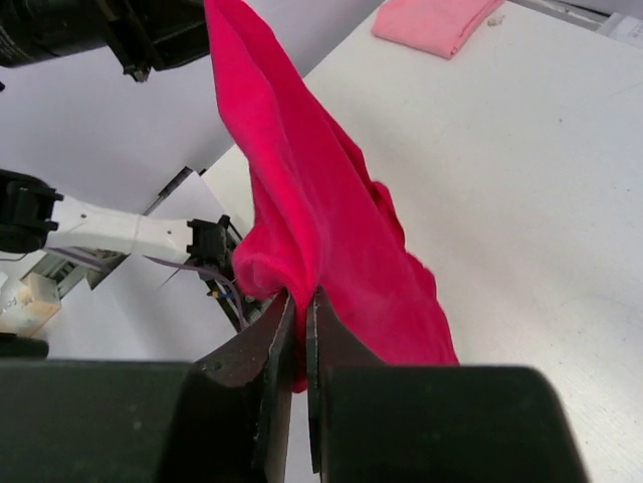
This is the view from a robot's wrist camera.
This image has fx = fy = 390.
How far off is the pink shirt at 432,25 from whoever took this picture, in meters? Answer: Relative to the camera, the pink shirt at 432,25 sits at a depth of 0.773m.
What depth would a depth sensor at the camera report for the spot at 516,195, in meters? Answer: Looking through the camera, the spot at 516,195 is about 0.611m away.
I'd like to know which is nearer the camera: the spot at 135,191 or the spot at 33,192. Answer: Of the spot at 33,192 and the spot at 135,191, the one nearer the lens is the spot at 33,192.
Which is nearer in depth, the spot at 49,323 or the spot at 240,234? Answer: Checking the spot at 49,323 against the spot at 240,234, the one with less depth is the spot at 240,234.
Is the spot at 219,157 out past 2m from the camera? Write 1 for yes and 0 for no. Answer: 0
